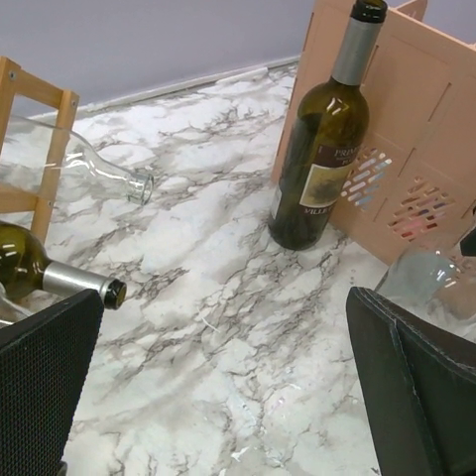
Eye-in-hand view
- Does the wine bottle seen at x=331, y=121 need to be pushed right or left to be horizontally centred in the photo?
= left
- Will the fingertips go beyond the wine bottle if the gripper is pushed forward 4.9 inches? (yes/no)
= no
